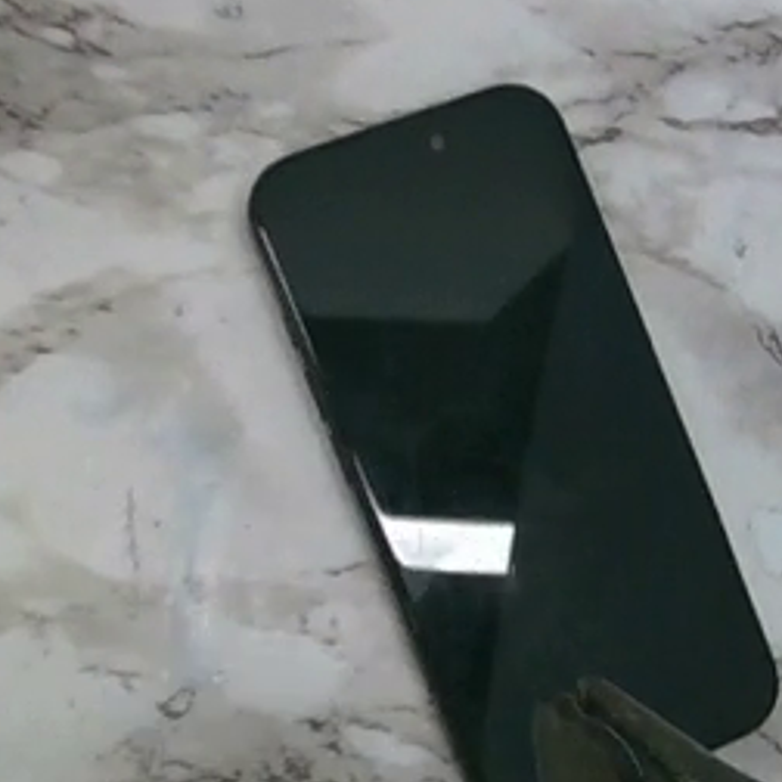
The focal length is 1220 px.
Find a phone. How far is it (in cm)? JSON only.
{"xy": [460, 305], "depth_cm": 25.2}
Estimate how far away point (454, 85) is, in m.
0.266
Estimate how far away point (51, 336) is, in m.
0.248
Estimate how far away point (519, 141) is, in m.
0.256
